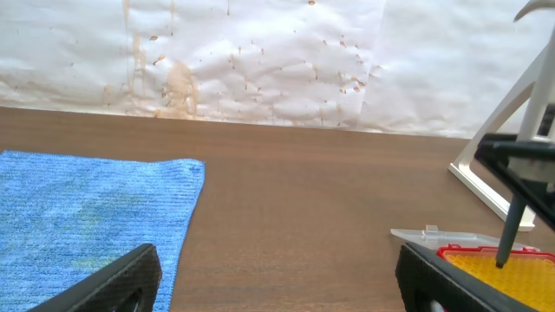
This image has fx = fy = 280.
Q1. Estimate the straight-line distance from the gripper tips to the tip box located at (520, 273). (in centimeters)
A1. 28.9 cm

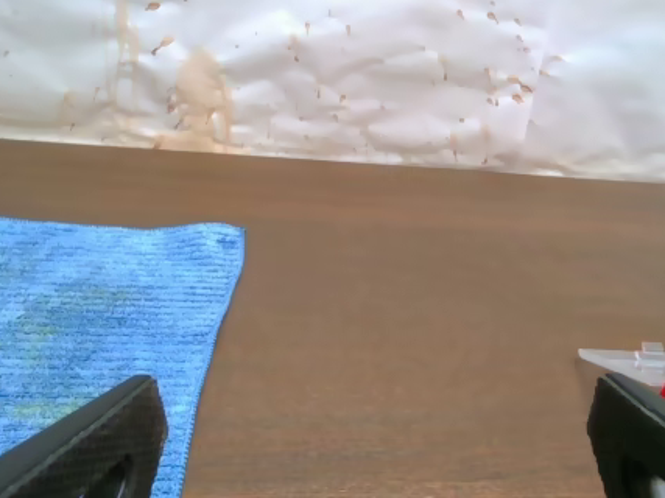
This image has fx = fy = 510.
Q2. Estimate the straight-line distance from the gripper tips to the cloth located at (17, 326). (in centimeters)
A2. 32.5 cm

